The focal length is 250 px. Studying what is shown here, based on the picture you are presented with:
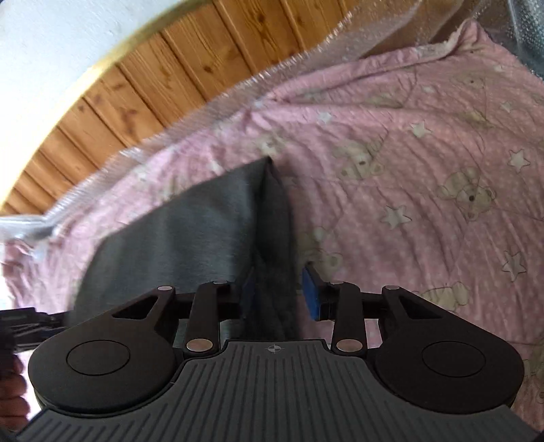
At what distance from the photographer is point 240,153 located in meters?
0.337

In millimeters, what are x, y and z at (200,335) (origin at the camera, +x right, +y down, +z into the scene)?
(-20, 31, 64)

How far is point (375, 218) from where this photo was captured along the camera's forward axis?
0.683 feet

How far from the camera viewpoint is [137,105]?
39.3 cm

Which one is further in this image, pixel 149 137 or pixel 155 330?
pixel 149 137

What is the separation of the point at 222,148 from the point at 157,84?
0.619 ft

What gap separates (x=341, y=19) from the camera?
0.331m

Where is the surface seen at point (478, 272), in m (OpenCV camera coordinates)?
(0.154, 0.039, 0.144)

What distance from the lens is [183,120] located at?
43.1 cm

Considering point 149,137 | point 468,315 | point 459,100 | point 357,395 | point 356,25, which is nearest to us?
point 357,395

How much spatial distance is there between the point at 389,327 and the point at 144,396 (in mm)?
73

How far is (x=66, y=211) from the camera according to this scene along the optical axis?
45.1 cm

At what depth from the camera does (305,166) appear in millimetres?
276

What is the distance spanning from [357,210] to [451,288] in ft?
0.351

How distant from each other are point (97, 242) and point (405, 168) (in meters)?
0.469

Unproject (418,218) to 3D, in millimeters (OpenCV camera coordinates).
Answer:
(121, -3, 190)

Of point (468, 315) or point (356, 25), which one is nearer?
point (468, 315)

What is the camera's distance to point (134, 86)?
36.3cm

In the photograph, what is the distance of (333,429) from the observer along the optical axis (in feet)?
0.114

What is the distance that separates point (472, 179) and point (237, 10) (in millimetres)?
402

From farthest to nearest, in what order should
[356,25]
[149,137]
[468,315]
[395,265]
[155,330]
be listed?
[149,137] > [356,25] > [395,265] > [468,315] > [155,330]

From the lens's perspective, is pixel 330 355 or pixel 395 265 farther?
pixel 395 265

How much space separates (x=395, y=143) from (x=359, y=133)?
4.5cm
